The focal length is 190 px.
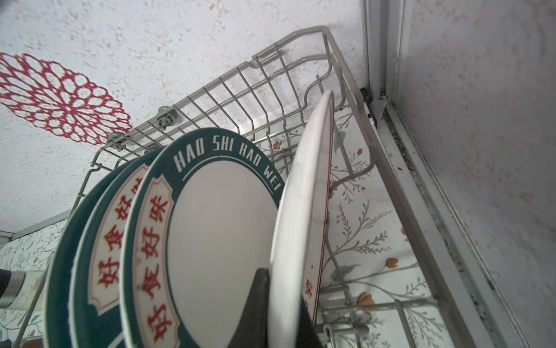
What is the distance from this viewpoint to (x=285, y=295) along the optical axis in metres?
0.064

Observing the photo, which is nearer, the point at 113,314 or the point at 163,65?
the point at 113,314

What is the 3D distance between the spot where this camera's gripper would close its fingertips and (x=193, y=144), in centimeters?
8.9

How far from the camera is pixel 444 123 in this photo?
0.193m

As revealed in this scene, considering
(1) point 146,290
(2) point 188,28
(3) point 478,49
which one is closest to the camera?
(1) point 146,290

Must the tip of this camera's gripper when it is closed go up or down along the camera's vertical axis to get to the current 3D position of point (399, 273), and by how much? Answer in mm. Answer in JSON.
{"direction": "down", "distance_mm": 38}

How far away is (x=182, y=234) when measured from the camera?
11.0 centimetres

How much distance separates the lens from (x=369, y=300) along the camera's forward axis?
0.176m

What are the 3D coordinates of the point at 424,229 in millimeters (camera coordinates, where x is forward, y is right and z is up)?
(221, 169, -64)

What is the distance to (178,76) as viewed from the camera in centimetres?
28.5

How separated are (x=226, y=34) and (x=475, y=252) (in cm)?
35.8

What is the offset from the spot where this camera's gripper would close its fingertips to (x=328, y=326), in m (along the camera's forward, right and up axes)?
(0.084, 0.050, -0.084)

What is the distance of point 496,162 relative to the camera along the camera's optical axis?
0.474ft

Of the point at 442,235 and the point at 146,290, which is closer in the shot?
the point at 146,290

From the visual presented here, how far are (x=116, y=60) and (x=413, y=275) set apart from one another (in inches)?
16.25

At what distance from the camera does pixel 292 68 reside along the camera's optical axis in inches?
10.84

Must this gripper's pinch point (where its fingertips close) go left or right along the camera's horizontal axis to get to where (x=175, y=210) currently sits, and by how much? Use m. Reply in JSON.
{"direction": "left", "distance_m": 0.055}

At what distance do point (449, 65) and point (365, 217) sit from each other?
5.81 inches

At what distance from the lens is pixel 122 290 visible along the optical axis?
0.074 m

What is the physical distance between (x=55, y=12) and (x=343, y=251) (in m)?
0.397

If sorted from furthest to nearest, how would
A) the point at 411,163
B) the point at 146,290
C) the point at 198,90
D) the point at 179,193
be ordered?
the point at 198,90
the point at 411,163
the point at 179,193
the point at 146,290

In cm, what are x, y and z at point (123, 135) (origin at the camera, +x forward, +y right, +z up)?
(35.9, -28.0, 5.7)

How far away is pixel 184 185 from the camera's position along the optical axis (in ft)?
0.380

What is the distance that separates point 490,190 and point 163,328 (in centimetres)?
23.9

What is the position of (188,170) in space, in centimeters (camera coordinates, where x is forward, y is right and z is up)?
(12.0, -5.4, -0.1)

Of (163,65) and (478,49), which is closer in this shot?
(478,49)

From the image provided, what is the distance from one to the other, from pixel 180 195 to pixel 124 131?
347mm
